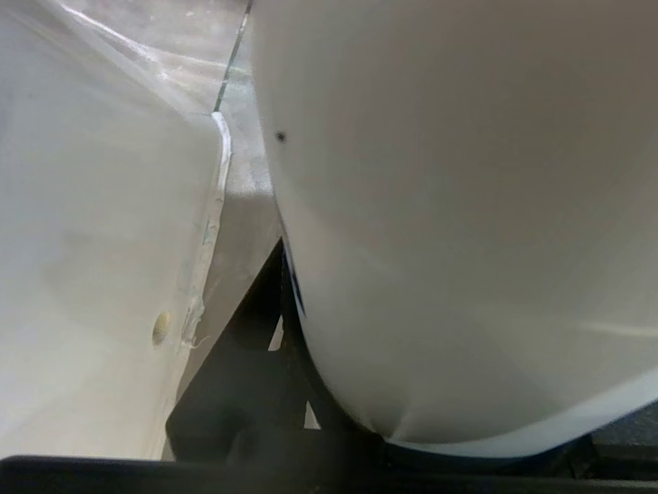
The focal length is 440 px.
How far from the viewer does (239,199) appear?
0.289m

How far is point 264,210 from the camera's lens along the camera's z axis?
0.280 m

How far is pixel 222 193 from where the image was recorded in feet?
0.957

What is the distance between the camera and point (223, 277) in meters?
0.277

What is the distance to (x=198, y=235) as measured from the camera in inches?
11.07

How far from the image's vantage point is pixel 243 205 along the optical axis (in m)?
0.287
